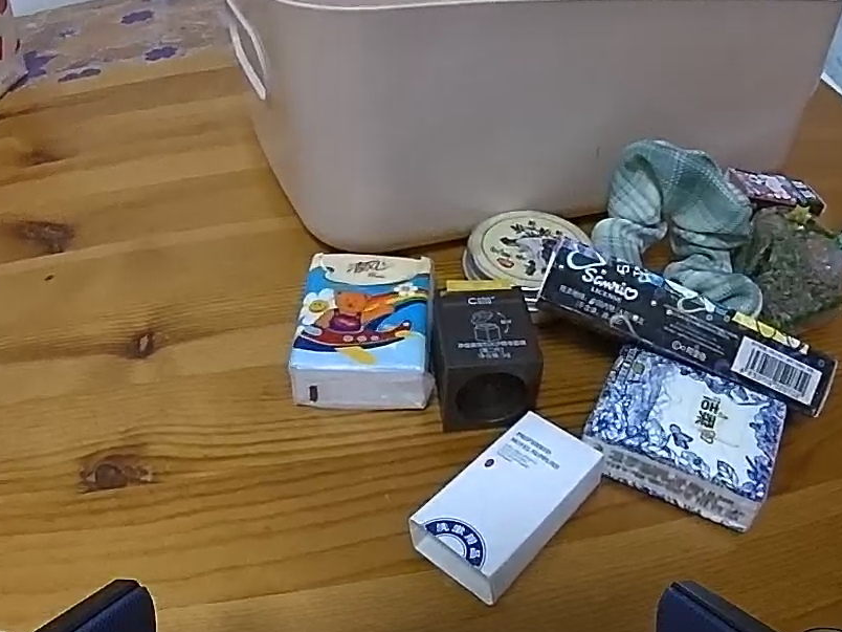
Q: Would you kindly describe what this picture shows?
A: The picture shows a wooden table with a large pale bin at the back and an assortment of small boxes, packets and other items in front of it.
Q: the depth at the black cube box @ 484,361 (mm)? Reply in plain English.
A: Roughly 252mm from the viewpoint.
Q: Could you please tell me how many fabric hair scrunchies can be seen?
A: There is one fabric hair scrunchie.
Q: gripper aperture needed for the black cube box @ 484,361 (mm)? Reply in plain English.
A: It's about 36mm across.
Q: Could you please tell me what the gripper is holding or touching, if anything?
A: The gripper is not holding or touching anything.
